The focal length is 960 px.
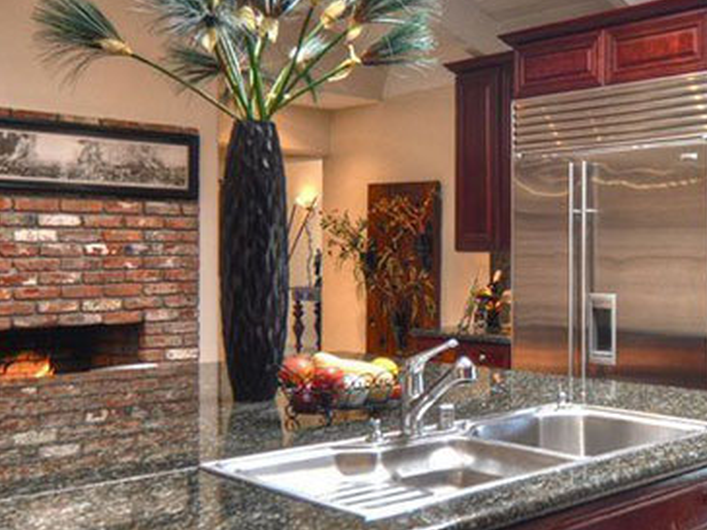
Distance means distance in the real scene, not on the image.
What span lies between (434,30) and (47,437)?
15.4 feet

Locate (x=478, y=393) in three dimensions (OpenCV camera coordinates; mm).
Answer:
(362, 368, 2716)

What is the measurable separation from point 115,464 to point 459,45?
512 cm

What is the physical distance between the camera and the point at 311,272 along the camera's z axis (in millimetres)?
8569

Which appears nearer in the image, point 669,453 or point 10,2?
point 669,453

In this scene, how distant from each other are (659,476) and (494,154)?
155 inches

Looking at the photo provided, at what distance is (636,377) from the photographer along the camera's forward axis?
4344 mm

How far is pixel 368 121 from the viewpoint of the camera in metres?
7.53

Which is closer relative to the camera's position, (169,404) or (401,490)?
(401,490)

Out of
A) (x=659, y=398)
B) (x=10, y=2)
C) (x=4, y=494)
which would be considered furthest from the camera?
(x=10, y=2)

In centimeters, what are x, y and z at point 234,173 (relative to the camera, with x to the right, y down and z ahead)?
(-29, -23, 248)

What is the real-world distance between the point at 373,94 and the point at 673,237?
11.7 ft

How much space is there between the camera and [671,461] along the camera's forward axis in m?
1.80

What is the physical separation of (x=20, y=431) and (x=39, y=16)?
1.01 meters

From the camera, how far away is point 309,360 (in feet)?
8.13

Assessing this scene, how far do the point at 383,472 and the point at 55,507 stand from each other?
27.4 inches

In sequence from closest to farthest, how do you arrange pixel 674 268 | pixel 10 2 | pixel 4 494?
1. pixel 4 494
2. pixel 674 268
3. pixel 10 2

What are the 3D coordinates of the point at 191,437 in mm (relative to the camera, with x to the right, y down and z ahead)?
(-342, 375, 2147)

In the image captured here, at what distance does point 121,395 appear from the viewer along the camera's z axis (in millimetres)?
2750

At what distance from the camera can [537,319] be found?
484cm

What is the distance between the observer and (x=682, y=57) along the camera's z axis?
419 cm

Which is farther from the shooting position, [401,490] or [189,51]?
[189,51]

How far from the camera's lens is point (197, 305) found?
6.27m
